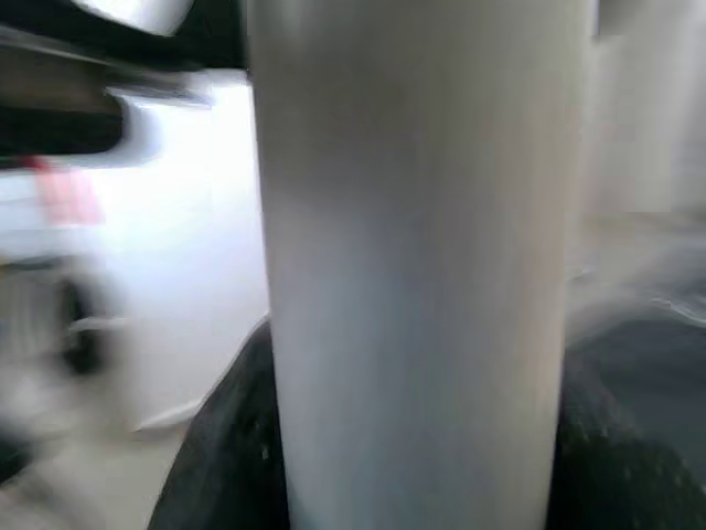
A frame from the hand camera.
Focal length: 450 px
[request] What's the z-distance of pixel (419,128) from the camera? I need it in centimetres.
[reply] Its depth is about 5.2 centimetres.
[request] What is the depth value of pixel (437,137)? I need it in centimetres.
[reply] 5.1 centimetres or so.
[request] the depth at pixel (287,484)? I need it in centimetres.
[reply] It's about 6.3 centimetres away.
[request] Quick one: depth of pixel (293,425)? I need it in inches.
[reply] Looks like 2.4 inches.
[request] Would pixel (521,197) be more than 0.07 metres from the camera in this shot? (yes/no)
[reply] no
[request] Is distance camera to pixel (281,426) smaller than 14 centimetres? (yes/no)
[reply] yes
